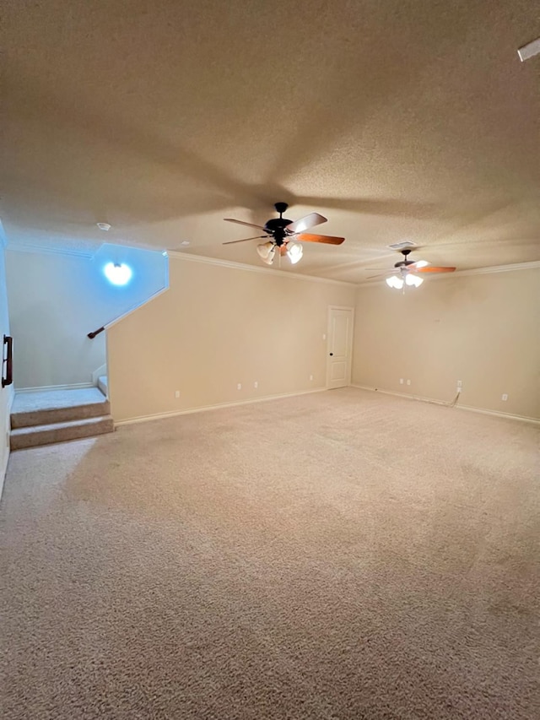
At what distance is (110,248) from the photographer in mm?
5594

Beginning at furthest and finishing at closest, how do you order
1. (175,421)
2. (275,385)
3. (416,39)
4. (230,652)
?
1. (275,385)
2. (175,421)
3. (230,652)
4. (416,39)

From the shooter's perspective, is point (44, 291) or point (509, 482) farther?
point (44, 291)

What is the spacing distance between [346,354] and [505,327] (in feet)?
11.0

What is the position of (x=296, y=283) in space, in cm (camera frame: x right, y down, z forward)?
(59, -169, 671)

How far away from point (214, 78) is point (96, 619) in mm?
2814

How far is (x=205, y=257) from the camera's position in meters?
5.25

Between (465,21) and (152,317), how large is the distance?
4608 mm

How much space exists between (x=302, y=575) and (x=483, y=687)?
95cm

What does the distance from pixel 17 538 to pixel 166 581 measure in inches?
50.0

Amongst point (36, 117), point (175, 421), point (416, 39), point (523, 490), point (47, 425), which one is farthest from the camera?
point (175, 421)

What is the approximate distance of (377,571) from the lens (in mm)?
1987

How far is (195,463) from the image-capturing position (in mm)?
3457

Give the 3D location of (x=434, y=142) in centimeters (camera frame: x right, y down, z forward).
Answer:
(105, -138, 194)

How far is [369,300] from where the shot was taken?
7.67 m

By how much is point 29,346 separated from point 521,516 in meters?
6.87

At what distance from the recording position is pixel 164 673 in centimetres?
137

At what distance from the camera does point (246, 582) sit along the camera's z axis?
188 centimetres

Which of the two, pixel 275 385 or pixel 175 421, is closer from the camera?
pixel 175 421

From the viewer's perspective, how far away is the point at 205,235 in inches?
157

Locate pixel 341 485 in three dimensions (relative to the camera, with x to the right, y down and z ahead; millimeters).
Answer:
(711, 1254, 3035)

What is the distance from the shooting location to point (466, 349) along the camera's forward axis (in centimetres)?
600

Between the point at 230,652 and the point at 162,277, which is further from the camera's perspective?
the point at 162,277
